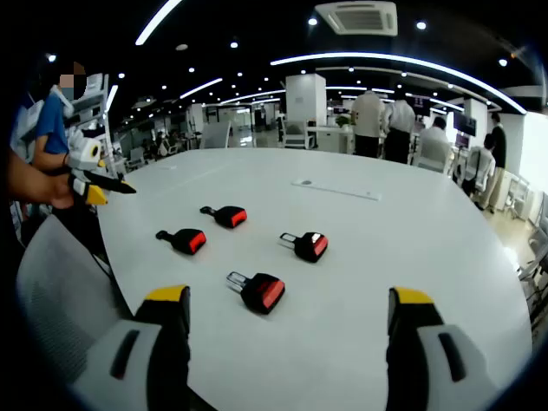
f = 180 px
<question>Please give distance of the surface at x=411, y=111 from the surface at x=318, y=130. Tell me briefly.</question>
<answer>A string stretched from the surface at x=411, y=111 to the surface at x=318, y=130 would measure 1.676 m.</answer>
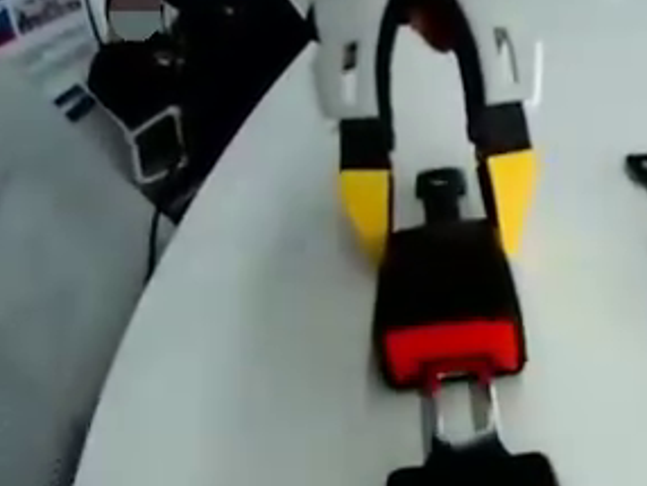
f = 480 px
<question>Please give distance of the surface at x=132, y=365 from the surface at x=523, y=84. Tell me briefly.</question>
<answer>A string stretched from the surface at x=132, y=365 to the surface at x=523, y=84 would measure 0.225 m.</answer>
